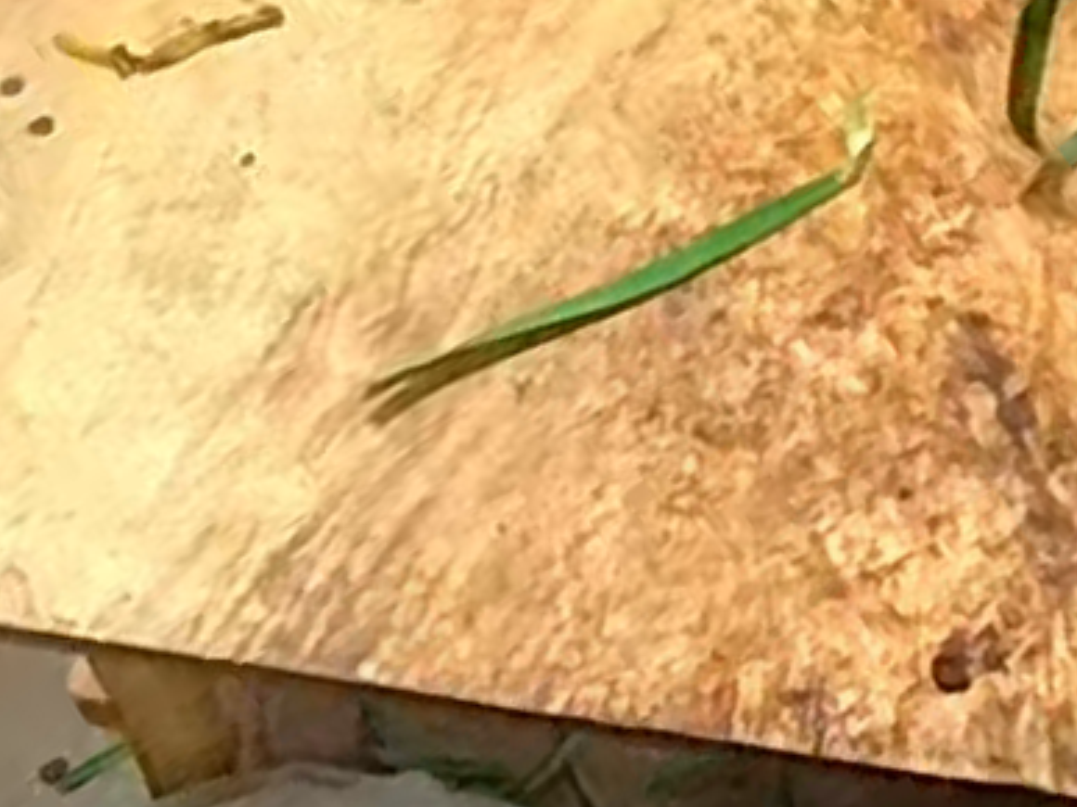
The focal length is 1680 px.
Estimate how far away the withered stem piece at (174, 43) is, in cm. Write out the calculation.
Edge pixels: (59, 53), (283, 20)
True size ≈ 6.1 cm
Size in the image = sqrt((283 - 59)^2 + (53 - 20)^2) = 226 px
Distance = focal length * true size / size in the image = 1680 * 6.1 / 226 = 45.3 cm
